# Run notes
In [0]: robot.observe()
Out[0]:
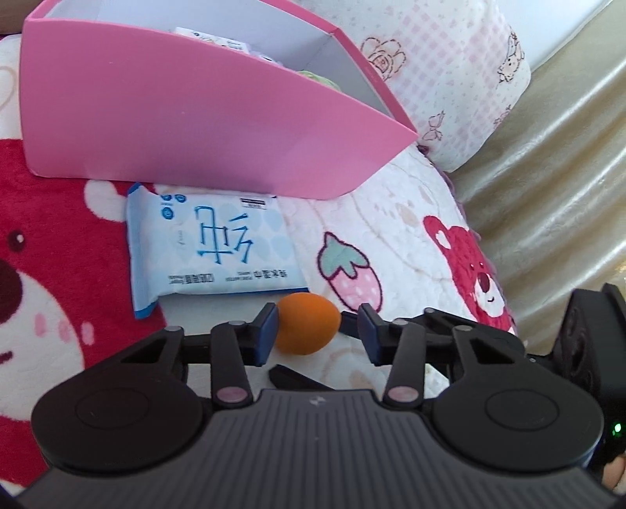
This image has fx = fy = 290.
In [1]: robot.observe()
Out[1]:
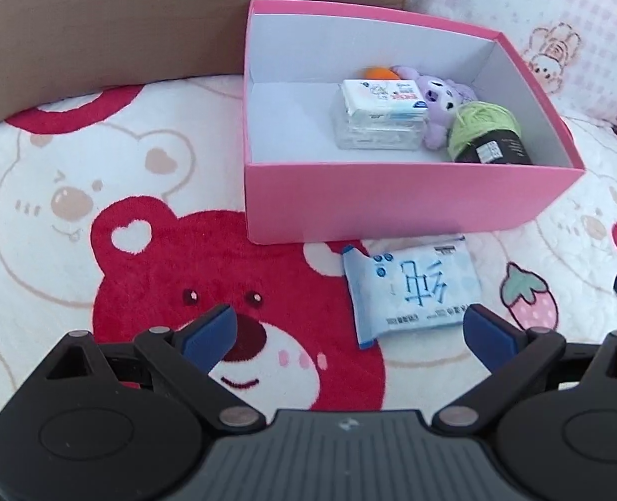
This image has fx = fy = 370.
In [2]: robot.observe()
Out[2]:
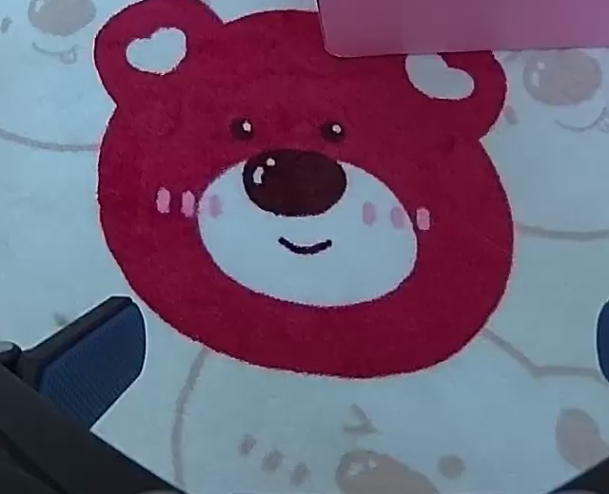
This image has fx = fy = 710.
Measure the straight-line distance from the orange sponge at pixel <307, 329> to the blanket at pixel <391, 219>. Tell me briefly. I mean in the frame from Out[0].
approx 22.5 cm
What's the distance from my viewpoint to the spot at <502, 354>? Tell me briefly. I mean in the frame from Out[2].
Maybe 35.3 cm.
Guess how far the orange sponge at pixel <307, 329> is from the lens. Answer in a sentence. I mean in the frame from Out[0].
It's roughly 15.6 cm from the lens.
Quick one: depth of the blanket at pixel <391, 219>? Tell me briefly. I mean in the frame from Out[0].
34.5 cm, roughly.
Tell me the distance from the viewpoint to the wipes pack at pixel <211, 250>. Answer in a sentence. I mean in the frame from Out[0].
The wipes pack at pixel <211, 250> sits about 16.6 cm away.
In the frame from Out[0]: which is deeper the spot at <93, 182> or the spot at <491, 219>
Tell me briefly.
Looks like the spot at <491, 219>.
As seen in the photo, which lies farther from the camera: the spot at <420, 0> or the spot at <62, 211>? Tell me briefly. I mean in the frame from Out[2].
Looks like the spot at <62, 211>.
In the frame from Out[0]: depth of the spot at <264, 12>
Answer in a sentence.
It's 25.2 cm away.
